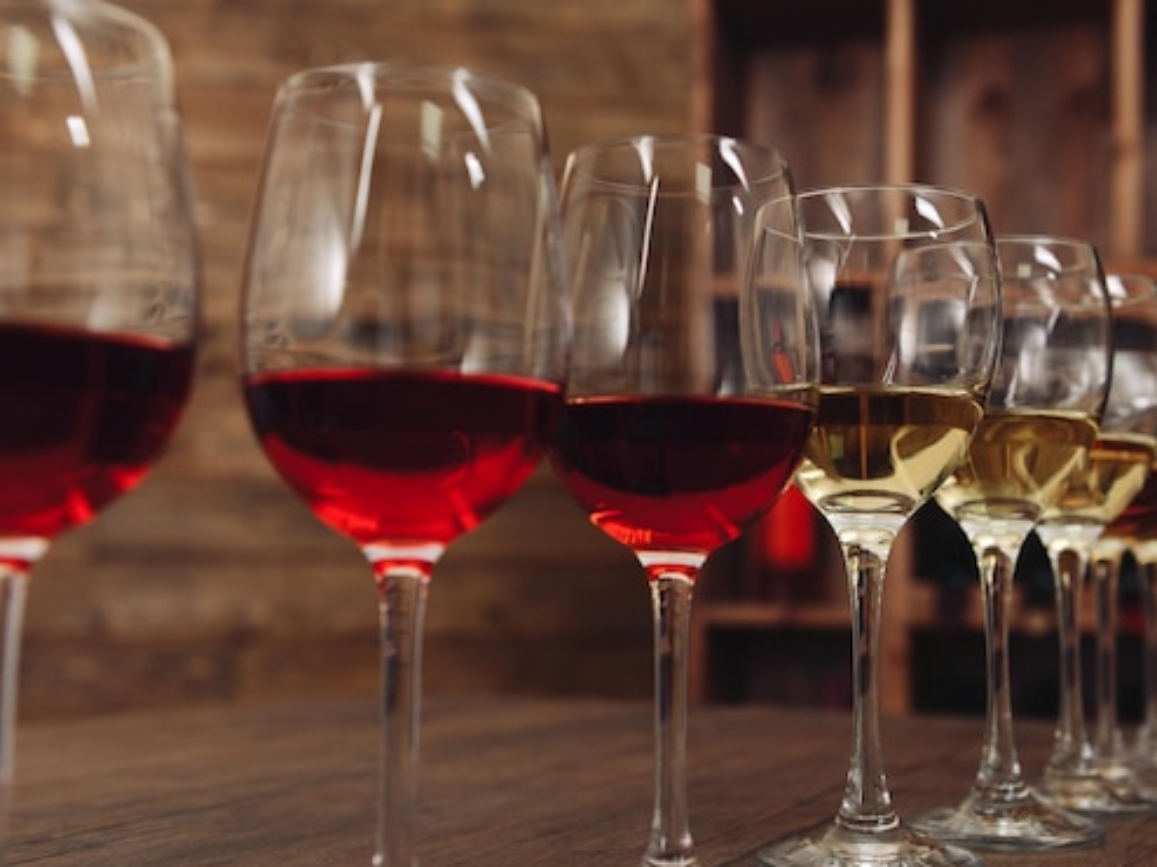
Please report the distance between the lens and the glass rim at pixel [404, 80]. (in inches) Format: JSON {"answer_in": 22.5}
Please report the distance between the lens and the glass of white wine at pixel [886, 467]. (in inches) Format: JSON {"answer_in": 28.9}
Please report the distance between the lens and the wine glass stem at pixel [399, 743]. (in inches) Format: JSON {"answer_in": 22.3}
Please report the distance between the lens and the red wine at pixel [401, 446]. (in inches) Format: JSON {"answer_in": 22.7}
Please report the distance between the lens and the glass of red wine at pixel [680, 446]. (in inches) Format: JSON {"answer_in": 25.3}
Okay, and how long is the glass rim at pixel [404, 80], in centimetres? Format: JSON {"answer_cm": 6.2}
